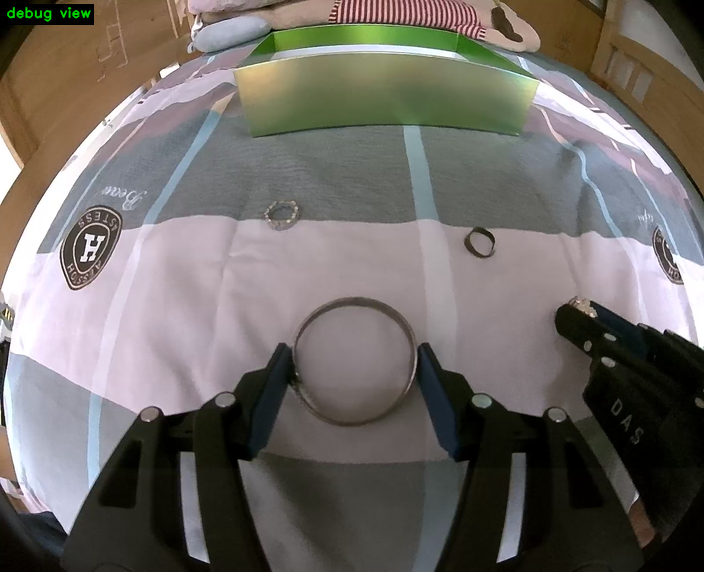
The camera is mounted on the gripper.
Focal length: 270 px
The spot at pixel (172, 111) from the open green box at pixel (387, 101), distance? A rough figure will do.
32 cm

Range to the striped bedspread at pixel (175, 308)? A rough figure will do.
Close to 13 cm.

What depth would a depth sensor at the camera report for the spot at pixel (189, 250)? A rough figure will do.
Depth: 15 cm.

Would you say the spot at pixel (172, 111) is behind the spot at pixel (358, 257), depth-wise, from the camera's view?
yes

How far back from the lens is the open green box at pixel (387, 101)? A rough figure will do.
It's about 19 cm away.

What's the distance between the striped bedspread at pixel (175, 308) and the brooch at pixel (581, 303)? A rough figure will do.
roughly 24 cm

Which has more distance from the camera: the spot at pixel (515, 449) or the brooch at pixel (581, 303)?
The brooch at pixel (581, 303), I'd say.

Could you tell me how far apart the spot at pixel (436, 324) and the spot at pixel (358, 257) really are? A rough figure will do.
Best guess: 5 cm.

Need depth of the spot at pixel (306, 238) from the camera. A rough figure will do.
About 15 cm.

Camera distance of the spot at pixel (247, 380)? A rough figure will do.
It's 9 cm away.

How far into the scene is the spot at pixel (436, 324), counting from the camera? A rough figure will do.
13 cm, roughly.

